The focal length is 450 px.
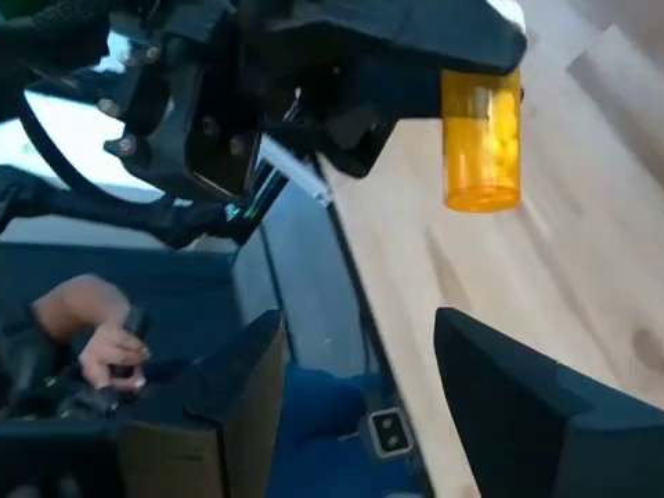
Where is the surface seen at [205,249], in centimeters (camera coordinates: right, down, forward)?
(-79.8, 0.4, 281.3)

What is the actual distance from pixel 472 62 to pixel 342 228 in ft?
1.632

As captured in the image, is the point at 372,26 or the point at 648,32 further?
the point at 648,32

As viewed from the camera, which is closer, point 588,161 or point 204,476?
point 204,476

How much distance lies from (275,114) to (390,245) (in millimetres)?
384

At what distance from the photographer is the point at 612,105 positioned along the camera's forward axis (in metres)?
0.342

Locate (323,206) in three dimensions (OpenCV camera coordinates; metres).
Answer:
(-0.013, -0.061, 0.649)

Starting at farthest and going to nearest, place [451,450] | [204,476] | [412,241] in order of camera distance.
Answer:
[412,241] → [451,450] → [204,476]

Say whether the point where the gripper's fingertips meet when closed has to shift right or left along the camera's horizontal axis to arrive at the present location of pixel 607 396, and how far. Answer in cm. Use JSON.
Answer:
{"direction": "right", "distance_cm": 3.1}

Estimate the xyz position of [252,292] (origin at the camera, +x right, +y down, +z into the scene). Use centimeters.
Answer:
(-46.6, 25.4, 261.9)

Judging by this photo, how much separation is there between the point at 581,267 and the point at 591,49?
0.174m

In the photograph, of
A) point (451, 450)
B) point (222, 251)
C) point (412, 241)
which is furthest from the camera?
point (222, 251)

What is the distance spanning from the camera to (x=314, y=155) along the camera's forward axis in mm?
679

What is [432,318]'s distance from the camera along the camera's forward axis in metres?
0.472

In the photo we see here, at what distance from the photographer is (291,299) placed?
89.00 inches

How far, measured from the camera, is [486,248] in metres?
0.425

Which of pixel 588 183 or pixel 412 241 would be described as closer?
pixel 588 183

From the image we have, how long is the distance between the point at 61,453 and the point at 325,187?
0.620m

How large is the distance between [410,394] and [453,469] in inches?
3.31

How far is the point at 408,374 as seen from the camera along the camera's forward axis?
1.615ft

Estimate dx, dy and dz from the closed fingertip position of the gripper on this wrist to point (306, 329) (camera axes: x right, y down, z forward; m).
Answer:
(-0.131, 0.366, 2.027)

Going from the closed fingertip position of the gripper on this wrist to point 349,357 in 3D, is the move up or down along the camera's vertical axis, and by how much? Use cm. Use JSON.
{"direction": "down", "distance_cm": 42.9}

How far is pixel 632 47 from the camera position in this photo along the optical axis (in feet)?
1.092

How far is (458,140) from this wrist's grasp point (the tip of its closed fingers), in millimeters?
53

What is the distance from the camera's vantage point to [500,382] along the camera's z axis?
75 millimetres

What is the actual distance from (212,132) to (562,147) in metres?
0.318

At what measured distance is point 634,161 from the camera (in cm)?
32.7
